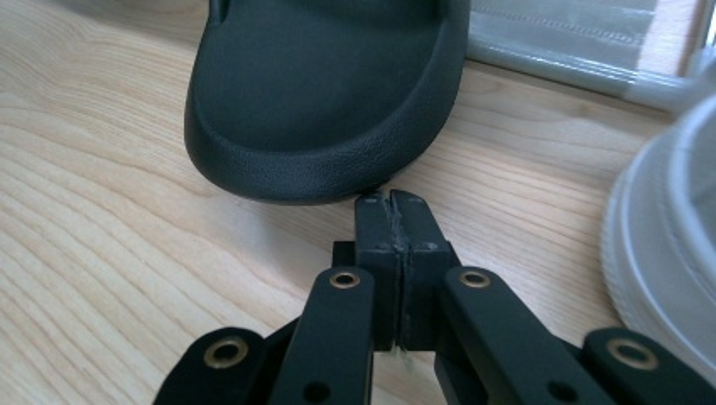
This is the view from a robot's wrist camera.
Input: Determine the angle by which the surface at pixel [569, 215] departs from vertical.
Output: 90 deg
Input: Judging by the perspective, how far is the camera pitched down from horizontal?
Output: 62 deg
